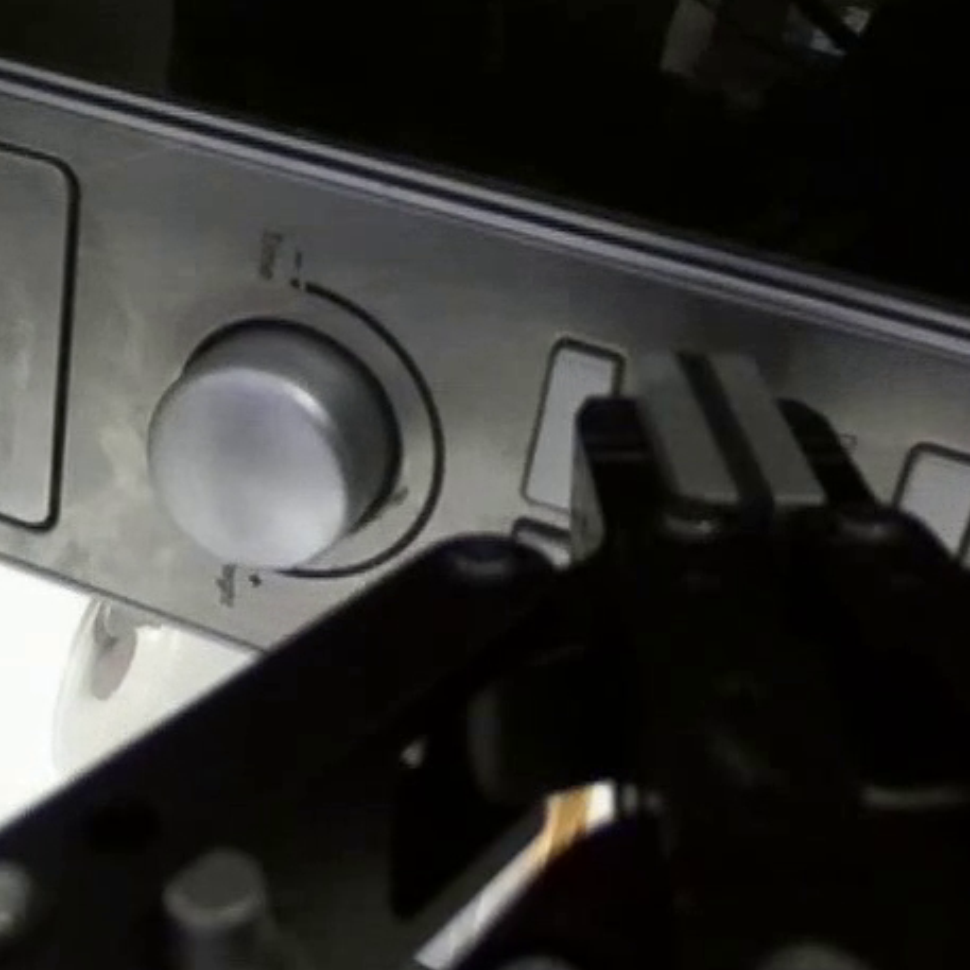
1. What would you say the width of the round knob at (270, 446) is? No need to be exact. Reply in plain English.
A gripper closing on the round knob at (270, 446) needs an opening of about 3 centimeters.
